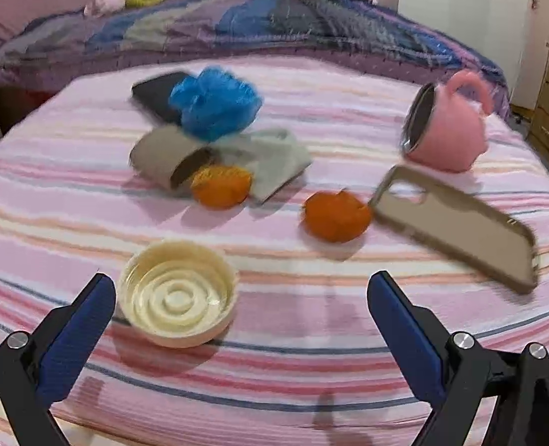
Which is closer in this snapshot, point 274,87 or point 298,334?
point 298,334

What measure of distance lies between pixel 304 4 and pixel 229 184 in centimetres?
146.5

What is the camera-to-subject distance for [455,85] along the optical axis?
0.214 meters

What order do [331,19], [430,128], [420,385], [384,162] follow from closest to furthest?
[420,385] < [430,128] < [384,162] < [331,19]

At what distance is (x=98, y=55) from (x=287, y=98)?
2.604ft

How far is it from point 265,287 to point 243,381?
0.181 ft

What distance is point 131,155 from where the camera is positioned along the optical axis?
8.42 inches

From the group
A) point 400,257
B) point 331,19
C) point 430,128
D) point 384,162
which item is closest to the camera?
point 400,257

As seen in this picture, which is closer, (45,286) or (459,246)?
(45,286)

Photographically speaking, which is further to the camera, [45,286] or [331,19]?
[331,19]

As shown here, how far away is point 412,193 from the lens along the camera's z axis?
0.767ft

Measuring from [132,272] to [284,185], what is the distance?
0.124m

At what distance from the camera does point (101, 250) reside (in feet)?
0.569

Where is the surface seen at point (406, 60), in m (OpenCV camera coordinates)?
(0.384, -0.435, 0.721)

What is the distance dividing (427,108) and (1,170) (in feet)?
1.392

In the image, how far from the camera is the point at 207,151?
209mm

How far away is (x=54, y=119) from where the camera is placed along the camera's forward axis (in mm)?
289

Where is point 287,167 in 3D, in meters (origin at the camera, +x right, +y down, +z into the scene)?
(0.010, -0.040, 0.224)

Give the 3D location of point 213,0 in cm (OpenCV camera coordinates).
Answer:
(-30.3, -119.5, 133.0)

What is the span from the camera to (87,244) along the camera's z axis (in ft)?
0.573

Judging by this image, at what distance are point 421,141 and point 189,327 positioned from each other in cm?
22.8

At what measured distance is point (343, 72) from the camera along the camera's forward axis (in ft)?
1.279

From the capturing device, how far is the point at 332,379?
13.1 centimetres
